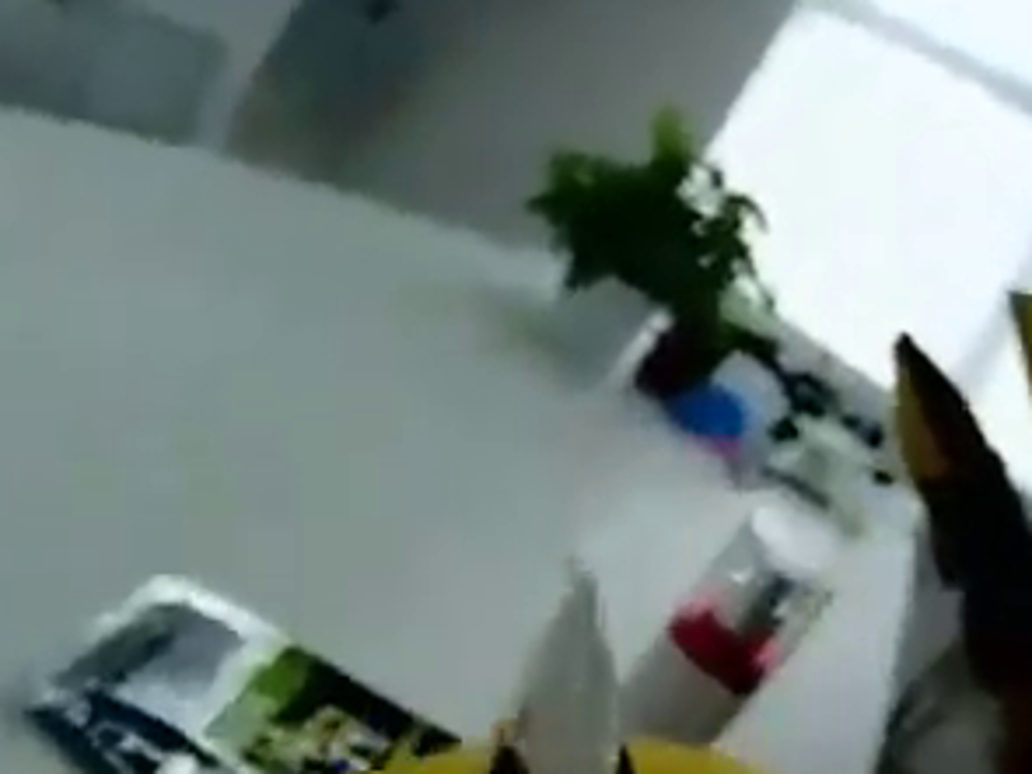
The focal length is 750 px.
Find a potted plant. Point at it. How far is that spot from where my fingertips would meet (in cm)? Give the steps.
Where the fingertips would meet: pixel (520, 714), depth ≈ 12.4 cm
Potted plant: pixel (659, 229), depth ≈ 102.1 cm
Ahead = object depth − fingertip depth = 102.1 − 12.4 = 89.7 cm
Right of the fingertips ≈ 17.8 cm
Down from the fingertips ≈ -33.2 cm
Straight-line distance = √(ahead² + right² + down²) = √(89.7² + 17.8² + (-33.2)²) = 97.3 cm
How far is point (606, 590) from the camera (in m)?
0.504
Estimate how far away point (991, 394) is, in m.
1.976
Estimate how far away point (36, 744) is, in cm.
19.1
